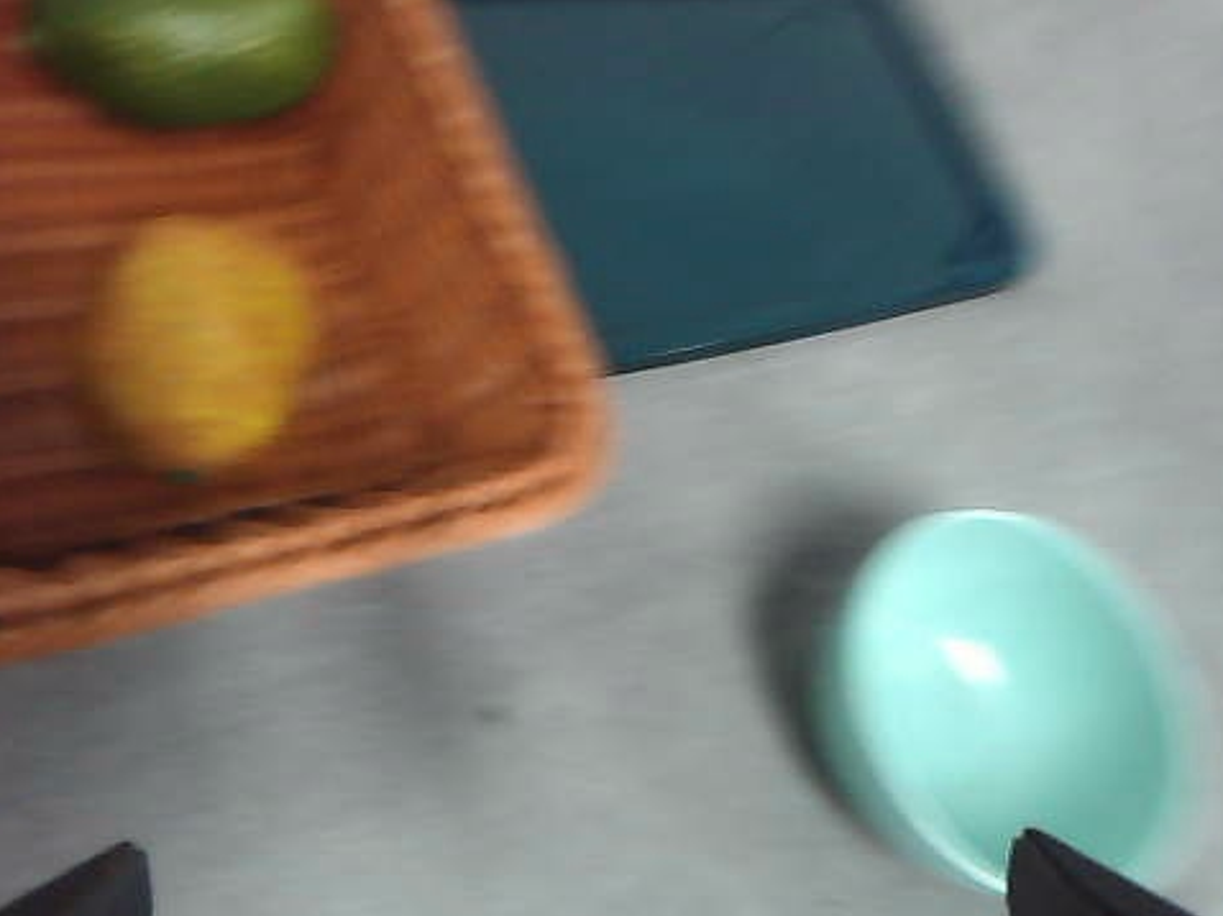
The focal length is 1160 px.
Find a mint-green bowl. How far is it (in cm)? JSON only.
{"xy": [1001, 692], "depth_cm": 40.4}
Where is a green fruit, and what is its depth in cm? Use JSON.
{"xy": [170, 49], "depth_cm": 31.4}
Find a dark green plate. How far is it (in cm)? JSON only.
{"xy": [756, 167], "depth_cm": 45.1}
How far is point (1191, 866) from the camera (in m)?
0.424
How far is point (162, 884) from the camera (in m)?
0.296
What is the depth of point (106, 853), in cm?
11.7
